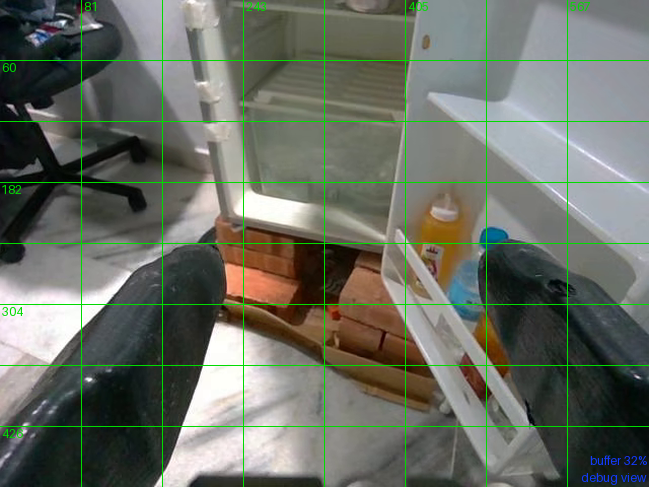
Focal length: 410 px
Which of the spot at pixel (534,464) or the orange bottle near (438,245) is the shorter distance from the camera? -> The spot at pixel (534,464)
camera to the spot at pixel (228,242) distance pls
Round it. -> Roughly 1.01 m
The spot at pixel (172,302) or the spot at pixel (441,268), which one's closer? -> The spot at pixel (172,302)
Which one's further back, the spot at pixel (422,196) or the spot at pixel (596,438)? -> The spot at pixel (422,196)
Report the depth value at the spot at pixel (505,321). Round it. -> Roughly 0.09 m
